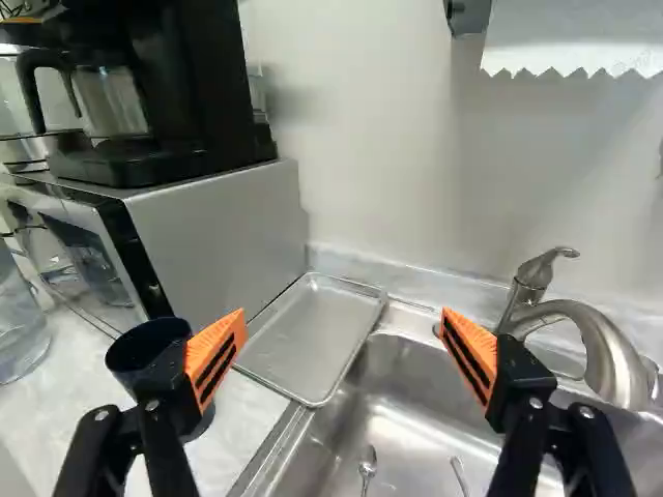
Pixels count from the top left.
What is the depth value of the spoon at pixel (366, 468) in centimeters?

Around 47.8 cm

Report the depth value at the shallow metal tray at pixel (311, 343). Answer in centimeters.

Around 49.6 cm

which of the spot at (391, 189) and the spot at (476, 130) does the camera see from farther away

The spot at (391, 189)

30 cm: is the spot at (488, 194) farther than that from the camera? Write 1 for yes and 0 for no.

1

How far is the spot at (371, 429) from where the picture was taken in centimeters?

Around 53.7 cm

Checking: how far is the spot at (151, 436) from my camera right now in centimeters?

Around 8.9 cm

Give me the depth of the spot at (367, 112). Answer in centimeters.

Around 49.2 cm

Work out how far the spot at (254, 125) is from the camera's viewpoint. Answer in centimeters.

Around 45.2 cm

